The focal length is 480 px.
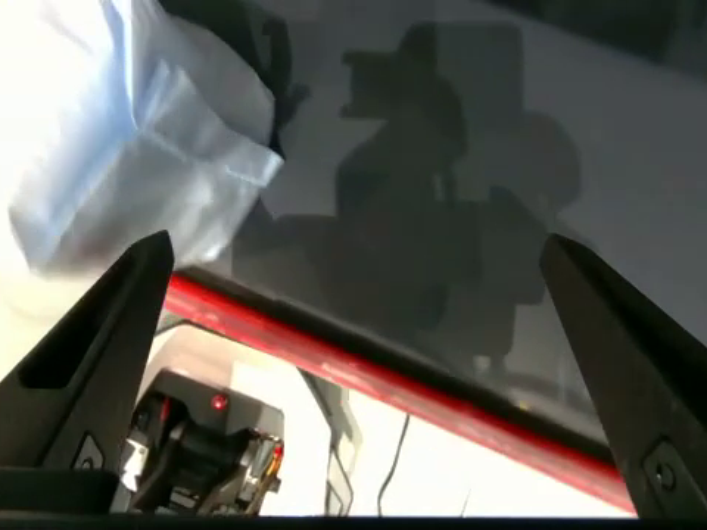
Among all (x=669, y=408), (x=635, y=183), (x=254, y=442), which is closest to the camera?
(x=669, y=408)

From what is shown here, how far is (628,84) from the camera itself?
183 mm

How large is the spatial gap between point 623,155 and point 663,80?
31mm

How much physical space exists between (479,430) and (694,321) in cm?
8.6

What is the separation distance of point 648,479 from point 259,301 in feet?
0.450

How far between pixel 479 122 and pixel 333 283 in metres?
0.082

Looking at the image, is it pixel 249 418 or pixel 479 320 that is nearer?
pixel 479 320

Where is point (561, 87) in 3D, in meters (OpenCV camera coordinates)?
(0.077, -0.066, 0.183)

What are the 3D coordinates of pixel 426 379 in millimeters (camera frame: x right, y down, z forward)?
(28, 45, 190)

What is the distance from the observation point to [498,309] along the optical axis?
0.604 feet

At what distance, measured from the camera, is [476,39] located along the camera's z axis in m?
0.184

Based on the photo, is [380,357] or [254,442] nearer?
[380,357]

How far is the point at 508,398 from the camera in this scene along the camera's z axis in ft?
0.609

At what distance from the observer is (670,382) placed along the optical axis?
0.083 meters

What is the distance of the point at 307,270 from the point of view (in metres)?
0.187

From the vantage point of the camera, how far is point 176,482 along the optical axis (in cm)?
77.6

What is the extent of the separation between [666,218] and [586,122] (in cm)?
4.5

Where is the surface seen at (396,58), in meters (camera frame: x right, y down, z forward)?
(0.016, -0.079, 0.185)

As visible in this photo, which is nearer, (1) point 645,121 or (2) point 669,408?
(2) point 669,408

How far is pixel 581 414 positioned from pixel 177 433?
31.26 inches

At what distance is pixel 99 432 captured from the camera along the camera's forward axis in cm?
8.1

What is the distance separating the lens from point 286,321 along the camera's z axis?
192mm

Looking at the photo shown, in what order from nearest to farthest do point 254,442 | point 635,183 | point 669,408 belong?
point 669,408 → point 635,183 → point 254,442
